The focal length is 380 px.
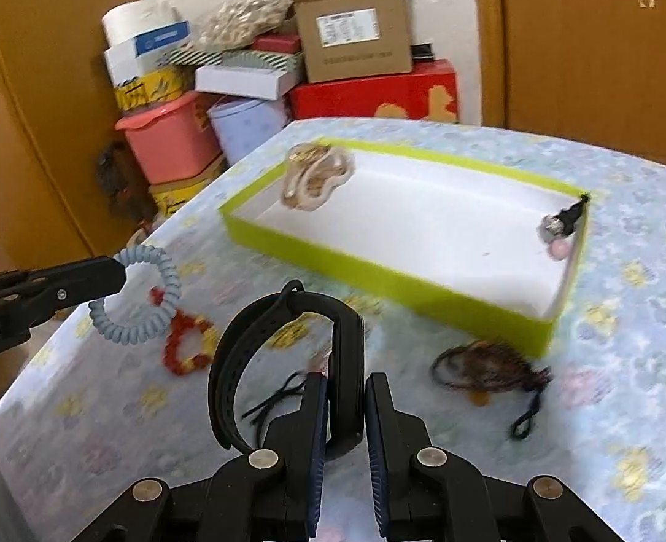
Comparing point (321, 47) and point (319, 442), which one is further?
point (321, 47)

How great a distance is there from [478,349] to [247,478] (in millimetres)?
163

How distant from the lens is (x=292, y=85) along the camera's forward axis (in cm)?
80.8

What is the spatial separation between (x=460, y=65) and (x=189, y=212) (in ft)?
2.752

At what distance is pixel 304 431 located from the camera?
8.8 centimetres

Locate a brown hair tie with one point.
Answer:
[487, 367]

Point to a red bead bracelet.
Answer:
(186, 345)

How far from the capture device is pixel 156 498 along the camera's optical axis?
6.1 centimetres

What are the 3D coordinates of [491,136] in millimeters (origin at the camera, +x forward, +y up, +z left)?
(408, 165, -190)

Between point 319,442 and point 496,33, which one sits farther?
point 496,33

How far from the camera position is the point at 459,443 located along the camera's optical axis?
16.6 cm

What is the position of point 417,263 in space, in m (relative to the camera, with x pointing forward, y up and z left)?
(0.267, 0.006, -0.061)

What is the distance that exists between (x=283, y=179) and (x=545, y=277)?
0.842 feet

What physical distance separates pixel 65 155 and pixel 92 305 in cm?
78.1

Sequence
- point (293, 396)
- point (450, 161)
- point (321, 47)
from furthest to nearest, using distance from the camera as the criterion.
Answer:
point (321, 47) → point (450, 161) → point (293, 396)

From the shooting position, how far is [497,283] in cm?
23.7

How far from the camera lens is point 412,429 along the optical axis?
88mm

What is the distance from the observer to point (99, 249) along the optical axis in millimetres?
821

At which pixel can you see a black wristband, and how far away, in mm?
(348,333), 125 mm

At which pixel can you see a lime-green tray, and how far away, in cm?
(376, 271), 23.4 cm

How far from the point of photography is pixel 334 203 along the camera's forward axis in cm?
34.8

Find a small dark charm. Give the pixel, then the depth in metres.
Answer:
(560, 228), 0.241 metres
